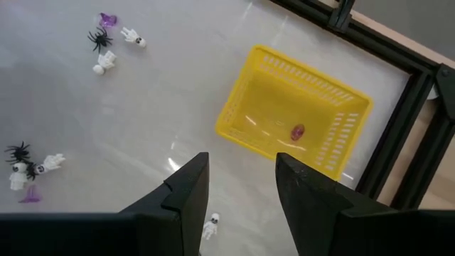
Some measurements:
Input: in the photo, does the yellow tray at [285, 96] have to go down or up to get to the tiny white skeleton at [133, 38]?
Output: up
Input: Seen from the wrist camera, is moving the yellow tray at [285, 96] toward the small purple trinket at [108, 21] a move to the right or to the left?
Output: left
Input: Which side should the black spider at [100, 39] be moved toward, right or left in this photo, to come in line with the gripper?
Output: right
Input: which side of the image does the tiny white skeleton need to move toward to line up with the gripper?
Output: right
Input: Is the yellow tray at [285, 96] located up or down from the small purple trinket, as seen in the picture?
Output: down
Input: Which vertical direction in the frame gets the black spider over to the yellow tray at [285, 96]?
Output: down
